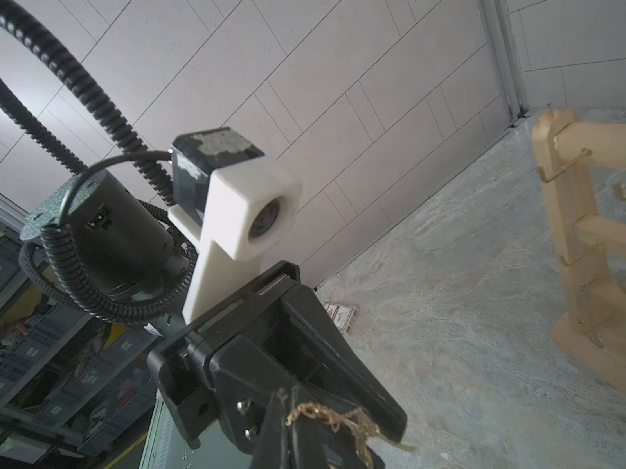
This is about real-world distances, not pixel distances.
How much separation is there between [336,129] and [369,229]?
279mm

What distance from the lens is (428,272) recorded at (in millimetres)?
550

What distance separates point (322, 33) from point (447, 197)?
43.8cm

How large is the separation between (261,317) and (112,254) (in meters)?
0.10

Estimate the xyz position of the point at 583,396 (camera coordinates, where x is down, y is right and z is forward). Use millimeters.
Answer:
(170, 303, 320)

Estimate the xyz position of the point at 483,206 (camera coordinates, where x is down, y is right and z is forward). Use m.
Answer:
(-0.050, 0.342, 0.577)

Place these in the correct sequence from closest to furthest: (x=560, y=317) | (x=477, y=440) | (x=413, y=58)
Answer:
1. (x=477, y=440)
2. (x=560, y=317)
3. (x=413, y=58)

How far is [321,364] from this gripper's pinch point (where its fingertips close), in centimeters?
5.4

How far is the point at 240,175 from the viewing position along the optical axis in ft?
0.31

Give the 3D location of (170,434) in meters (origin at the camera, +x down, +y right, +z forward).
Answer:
(0.534, -0.407, 0.686)

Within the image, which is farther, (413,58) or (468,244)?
(413,58)

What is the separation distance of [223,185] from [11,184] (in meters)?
0.75

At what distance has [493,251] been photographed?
1.640 feet

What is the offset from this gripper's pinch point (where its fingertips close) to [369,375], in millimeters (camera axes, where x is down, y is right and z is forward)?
(7, 35, 33)

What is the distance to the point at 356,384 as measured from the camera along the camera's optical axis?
0.401ft

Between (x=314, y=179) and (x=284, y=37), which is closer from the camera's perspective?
(x=284, y=37)

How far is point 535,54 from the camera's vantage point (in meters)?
0.63

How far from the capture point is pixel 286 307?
14.7 cm

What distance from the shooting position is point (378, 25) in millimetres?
599

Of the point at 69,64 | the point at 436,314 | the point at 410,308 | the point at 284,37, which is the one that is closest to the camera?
the point at 69,64

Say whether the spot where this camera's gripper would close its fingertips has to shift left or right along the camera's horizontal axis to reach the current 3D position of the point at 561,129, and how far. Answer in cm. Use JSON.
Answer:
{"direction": "right", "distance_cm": 18.6}

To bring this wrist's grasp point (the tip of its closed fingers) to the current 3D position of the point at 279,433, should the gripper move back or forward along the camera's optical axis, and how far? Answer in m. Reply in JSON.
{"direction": "back", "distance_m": 0.024}

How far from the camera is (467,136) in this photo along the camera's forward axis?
0.74 metres

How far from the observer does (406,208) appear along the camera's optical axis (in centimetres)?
78.5

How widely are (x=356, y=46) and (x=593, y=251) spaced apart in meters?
0.54

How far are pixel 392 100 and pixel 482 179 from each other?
265 millimetres

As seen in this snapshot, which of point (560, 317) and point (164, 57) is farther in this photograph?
point (164, 57)
